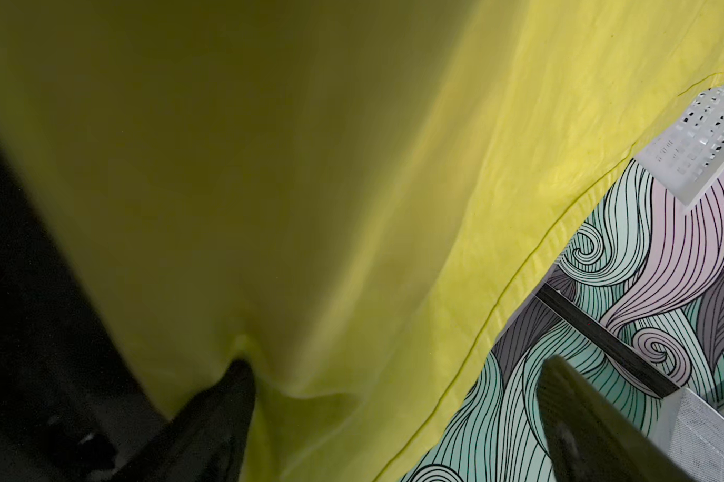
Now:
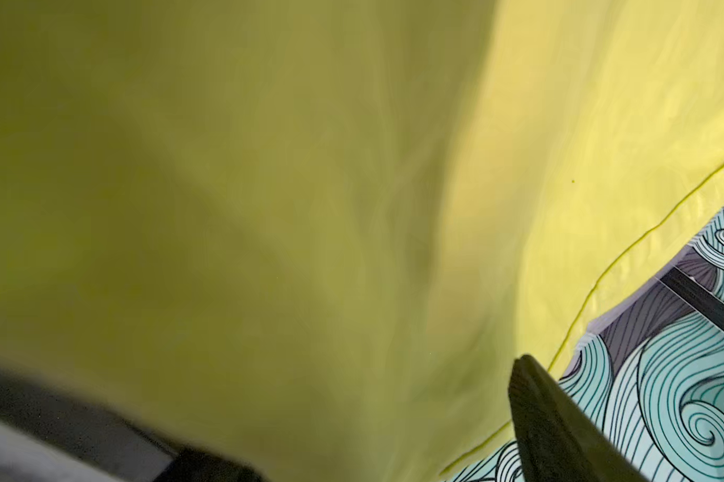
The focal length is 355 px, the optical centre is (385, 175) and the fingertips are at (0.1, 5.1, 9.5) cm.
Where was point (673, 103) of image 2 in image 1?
[539, 154]
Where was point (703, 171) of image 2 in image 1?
[562, 205]
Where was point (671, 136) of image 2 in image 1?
[538, 178]
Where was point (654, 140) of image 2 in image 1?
[528, 181]
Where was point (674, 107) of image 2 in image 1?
[539, 156]
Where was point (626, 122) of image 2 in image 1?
[508, 168]
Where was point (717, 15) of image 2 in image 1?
[562, 92]
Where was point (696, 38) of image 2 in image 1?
[550, 108]
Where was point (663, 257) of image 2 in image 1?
[540, 275]
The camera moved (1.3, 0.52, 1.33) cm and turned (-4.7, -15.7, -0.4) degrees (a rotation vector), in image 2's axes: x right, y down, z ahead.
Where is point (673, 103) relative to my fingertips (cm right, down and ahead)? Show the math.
In image 1: (539, 154)
Lens distortion: small, but non-square pixels can throw off triangulation
Depth ≈ 11.0 cm
Right of the camera = (x - centre x) · depth / focal length = (673 - 385) · 11.0 / 355 = 8.9 cm
Down from the camera = (y - centre y) · depth / focal length = (103 - 175) · 11.0 / 355 = -2.2 cm
Offset = (right, down, depth) - fingertips = (8.9, -2.2, 11.0) - (0.1, 5.1, 9.5) = (8.8, -7.3, 1.5) cm
If I closed now, would that point be between the fingertips? no
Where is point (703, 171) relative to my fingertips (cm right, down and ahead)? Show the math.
In image 1: (562, 205)
Lens distortion: small, but non-square pixels can throw off triangulation
Depth ≈ 15.1 cm
Right of the camera = (x - centre x) · depth / focal length = (703 - 385) · 15.1 / 355 = 13.5 cm
Down from the camera = (y - centre y) · depth / focal length = (171 - 175) · 15.1 / 355 = -0.2 cm
Offset = (right, down, depth) - fingertips = (13.5, -0.2, 15.1) - (0.1, 5.1, 9.5) = (13.4, -5.3, 5.6) cm
If I closed now, would that point be between the fingertips? no
